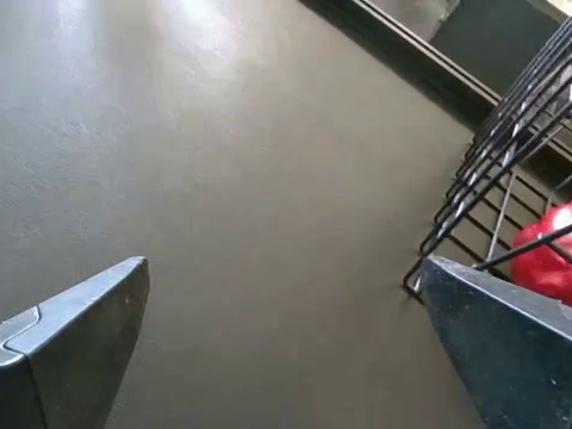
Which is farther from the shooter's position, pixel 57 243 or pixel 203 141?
pixel 203 141

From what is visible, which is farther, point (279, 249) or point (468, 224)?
point (468, 224)

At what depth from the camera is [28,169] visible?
135 millimetres

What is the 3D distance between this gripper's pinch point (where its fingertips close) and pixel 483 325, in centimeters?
4.7

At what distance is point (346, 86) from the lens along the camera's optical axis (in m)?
0.259

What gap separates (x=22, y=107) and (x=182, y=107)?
0.069m

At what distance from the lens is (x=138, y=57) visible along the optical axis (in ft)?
0.638

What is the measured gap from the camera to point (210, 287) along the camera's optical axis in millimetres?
139

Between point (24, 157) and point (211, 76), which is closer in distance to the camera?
point (24, 157)

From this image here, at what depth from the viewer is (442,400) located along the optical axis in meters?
0.153

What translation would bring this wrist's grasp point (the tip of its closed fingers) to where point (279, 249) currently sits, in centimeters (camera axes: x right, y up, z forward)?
(-0.6, 0.3, 5.2)

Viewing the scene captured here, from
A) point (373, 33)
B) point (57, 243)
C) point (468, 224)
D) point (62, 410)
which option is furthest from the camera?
point (373, 33)

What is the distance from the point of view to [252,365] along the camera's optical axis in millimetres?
130

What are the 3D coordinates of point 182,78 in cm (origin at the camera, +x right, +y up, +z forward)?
(-5.4, 7.2, 19.9)

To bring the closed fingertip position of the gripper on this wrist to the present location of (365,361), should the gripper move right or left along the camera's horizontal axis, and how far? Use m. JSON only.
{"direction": "right", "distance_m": 0.027}

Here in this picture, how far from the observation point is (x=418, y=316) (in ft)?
0.563

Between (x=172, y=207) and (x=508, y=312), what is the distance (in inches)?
4.59

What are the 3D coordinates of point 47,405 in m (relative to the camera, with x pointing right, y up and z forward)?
(-0.040, -0.032, 0.061)

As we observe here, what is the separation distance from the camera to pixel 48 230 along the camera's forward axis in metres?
0.126

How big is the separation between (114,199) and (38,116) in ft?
0.164

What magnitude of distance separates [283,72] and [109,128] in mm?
119

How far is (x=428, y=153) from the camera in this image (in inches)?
9.90

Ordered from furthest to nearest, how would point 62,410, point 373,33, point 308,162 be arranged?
point 373,33 > point 308,162 > point 62,410

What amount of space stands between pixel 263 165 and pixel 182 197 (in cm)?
4.6

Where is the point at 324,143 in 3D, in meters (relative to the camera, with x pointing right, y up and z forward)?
(0.021, 0.039, 0.215)

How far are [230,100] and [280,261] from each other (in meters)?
0.095

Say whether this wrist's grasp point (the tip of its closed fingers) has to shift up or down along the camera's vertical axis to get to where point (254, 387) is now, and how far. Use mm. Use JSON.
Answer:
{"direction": "down", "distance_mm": 39}
